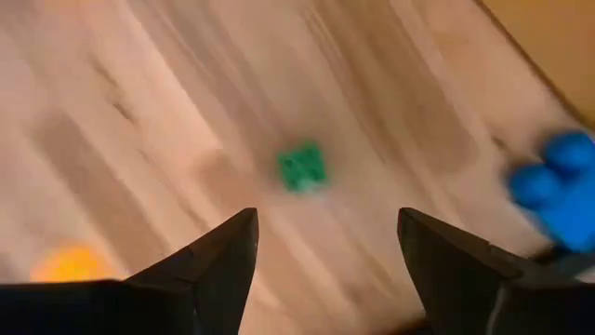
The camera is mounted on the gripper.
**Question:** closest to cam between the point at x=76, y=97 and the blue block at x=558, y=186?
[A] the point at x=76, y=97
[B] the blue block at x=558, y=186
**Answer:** B

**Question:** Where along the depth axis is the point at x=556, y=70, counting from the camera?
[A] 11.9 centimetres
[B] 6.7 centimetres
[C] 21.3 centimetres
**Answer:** C

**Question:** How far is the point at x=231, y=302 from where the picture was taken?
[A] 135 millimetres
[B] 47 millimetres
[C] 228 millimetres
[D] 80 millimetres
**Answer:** D

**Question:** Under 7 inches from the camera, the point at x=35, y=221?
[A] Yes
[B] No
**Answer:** B

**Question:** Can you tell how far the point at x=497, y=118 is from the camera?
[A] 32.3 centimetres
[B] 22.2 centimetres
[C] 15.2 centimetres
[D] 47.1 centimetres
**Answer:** B

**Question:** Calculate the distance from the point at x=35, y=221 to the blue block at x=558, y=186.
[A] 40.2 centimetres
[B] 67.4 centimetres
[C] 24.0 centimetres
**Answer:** A

